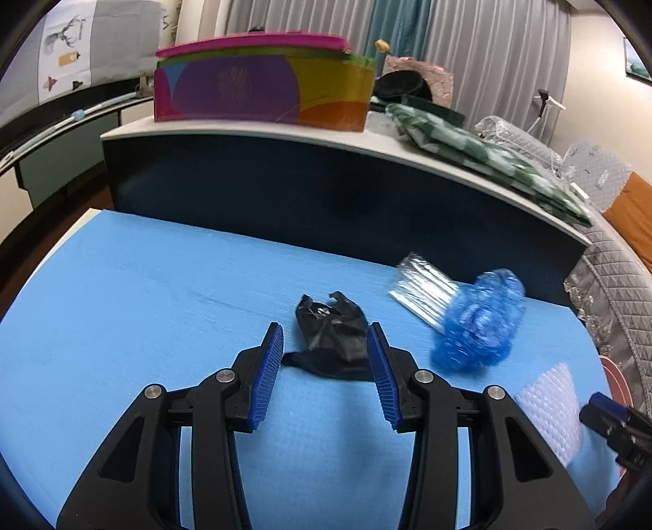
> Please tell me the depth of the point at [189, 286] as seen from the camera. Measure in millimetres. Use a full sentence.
From the lens, the point at [189, 286] is about 171 millimetres away.
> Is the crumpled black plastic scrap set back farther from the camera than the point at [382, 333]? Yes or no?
yes
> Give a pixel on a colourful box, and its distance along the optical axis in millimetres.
[261, 89], 174 millimetres
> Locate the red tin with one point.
No red tin in view, so I can't say.
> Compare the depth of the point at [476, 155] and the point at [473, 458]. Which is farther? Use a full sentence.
Of the point at [476, 155] and the point at [473, 458], the one farther from the camera is the point at [476, 155].
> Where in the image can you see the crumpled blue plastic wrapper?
[479, 321]
